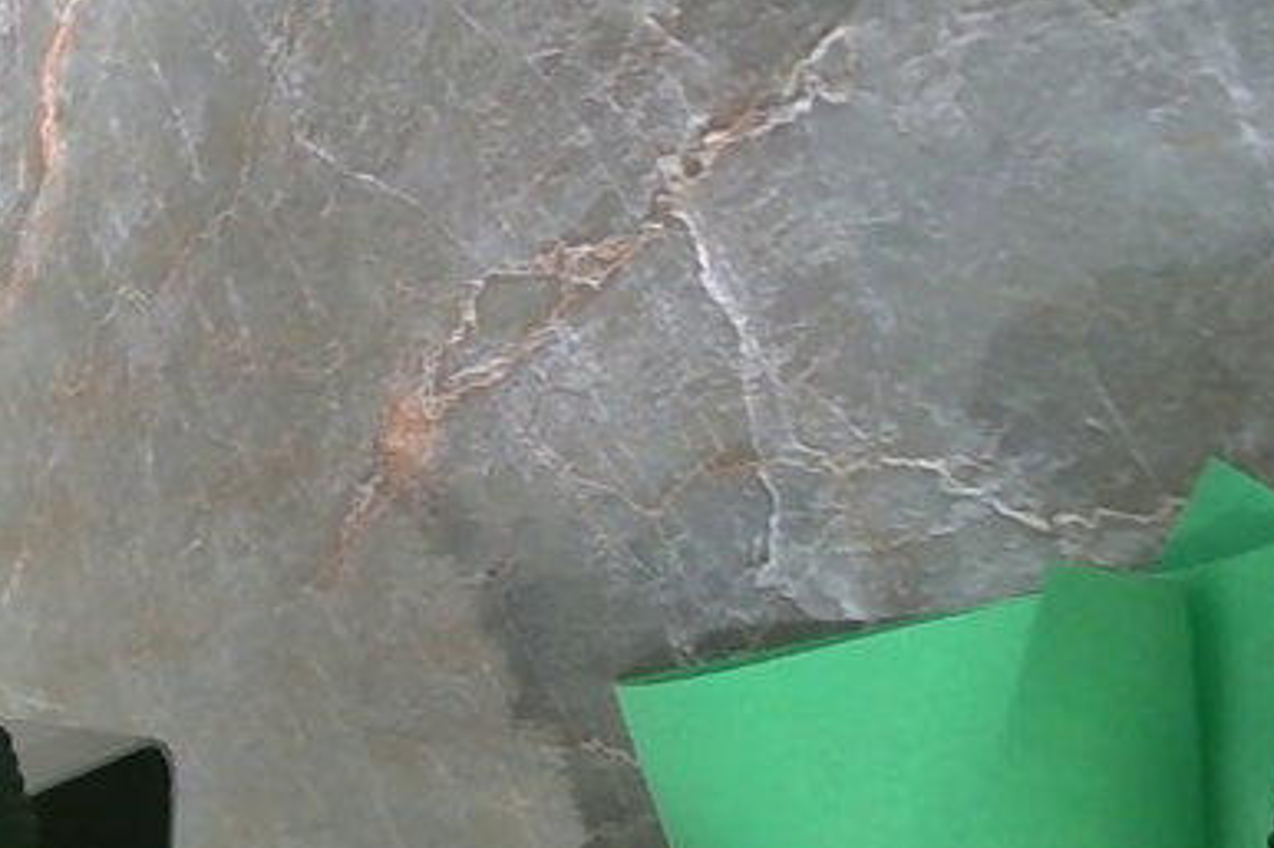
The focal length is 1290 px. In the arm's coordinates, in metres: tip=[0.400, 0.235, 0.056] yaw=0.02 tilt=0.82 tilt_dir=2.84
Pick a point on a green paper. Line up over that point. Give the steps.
Green paper: at (952, 780)
Going straight down, the gripper lands at: (933, 629)
Error right in the picture ≈ 0.004 m
Error up in the picture ≈ -0.014 m
Picture right, in the arm's axes = (cos(yaw), sin(yaw)) = (cos(0.02), sin(0.02)) = (1.000, 0.020)
Picture up, in the arm's axes = (-sin(yaw), cos(yaw)) = (-0.020, 1.000)
Move = error right · picture right + error up · picture up = 0.004 · (1.000, 0.020) + (-0.014) · (-0.020, 1.000) = (0.004, -0.014) m
Target = tip + move = (0.400, 0.235) + (0.004, -0.014) = (0.404, 0.221) m
Length of the move = √(0.004² + (-0.014)²) = 0.015 m
Lined up before moving (within 0.02 m)? 0.015 < 0.02, so yes
